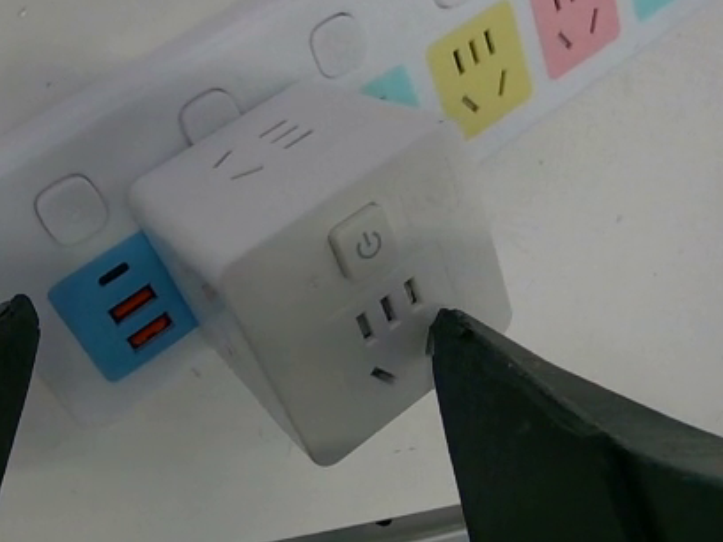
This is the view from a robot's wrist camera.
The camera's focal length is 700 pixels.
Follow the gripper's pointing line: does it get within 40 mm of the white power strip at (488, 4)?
no
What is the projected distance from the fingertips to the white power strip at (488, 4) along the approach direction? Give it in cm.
10.5
